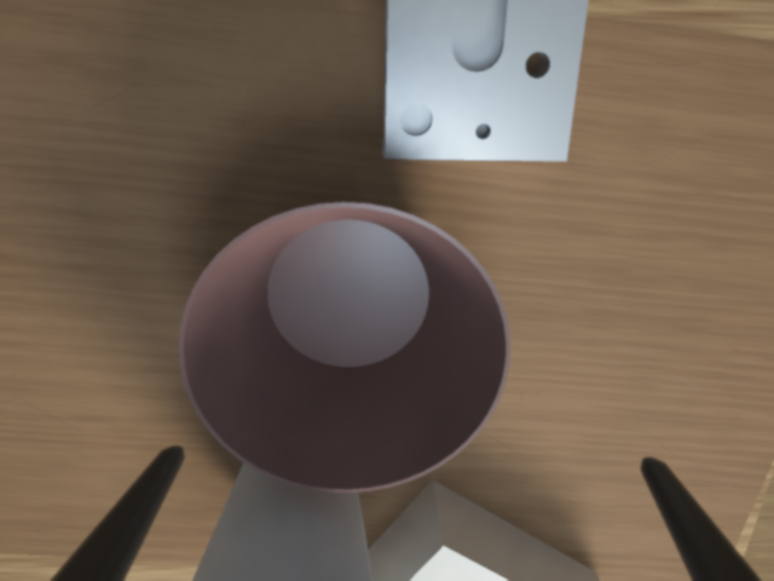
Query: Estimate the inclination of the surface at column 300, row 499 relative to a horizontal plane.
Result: Around 84°.
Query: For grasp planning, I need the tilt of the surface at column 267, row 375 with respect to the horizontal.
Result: Around 68°.
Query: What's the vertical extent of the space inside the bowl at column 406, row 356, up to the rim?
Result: Around 0.06 meters.
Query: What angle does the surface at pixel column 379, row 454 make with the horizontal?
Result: Around 70°.
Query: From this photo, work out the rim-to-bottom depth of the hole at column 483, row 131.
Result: Around 0.01 meters.
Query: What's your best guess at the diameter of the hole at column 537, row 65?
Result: Around 0.01 meters.
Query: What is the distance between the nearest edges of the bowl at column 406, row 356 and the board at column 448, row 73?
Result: Around 0.02 meters.
